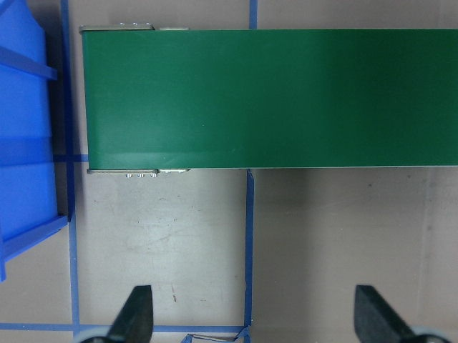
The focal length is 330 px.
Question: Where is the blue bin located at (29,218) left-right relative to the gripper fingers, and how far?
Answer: Should be 24.5 centimetres left.

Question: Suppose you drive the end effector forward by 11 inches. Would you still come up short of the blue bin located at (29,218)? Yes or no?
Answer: No

